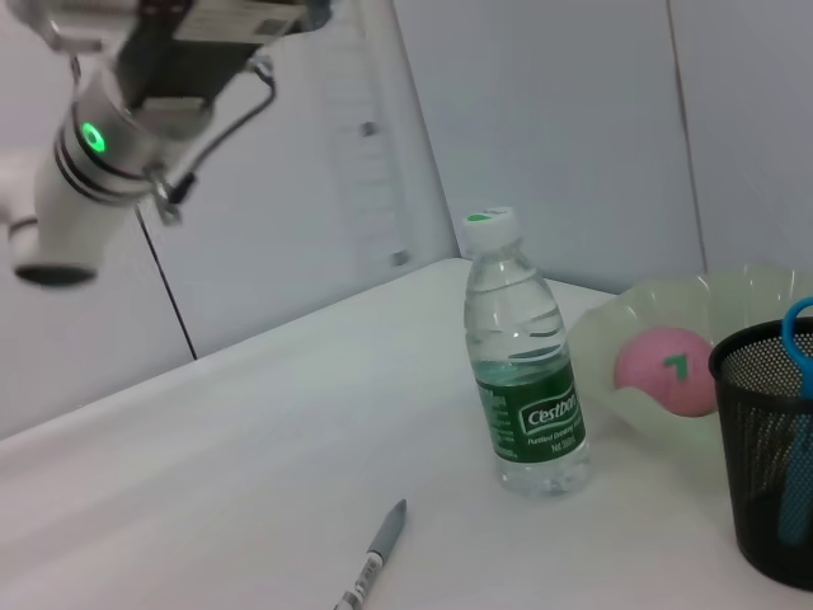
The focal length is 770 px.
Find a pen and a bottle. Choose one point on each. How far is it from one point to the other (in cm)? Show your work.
Pen: pixel (382, 545), depth ≈ 45.8 cm
Bottle: pixel (515, 329), depth ≈ 43.9 cm
Offset across the image ≈ 15.0 cm
Depth offset = 45.8 - 43.9 = 1.9 cm
Straight-line distance = √(offset across the image² + depth offset²) = √(15.0² + 1.9²) = 15.1 cm
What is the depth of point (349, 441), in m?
0.611
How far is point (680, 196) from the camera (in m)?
0.654
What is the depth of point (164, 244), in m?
0.872
